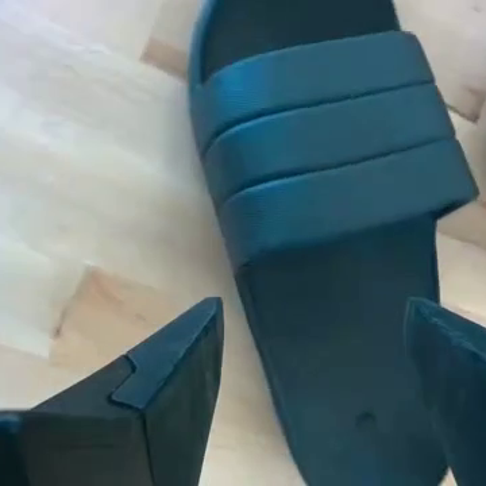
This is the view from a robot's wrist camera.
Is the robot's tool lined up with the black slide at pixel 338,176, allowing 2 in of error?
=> yes
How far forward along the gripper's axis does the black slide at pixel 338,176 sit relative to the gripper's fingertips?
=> 68 mm
